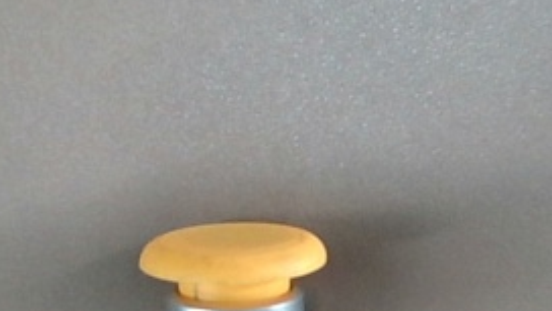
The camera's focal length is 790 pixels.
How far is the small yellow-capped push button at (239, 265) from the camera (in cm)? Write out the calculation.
Actual size ≈ 3.7 cm
Opposite edges: (141, 265), (323, 265)
Size in the image = 323 - 141 = 182 px
Distance = focal length * actual size / size in the image = 790 * 3.7 / 182 = 16.1 cm
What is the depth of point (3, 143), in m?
0.184
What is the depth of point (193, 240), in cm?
16.5
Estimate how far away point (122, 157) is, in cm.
18.3
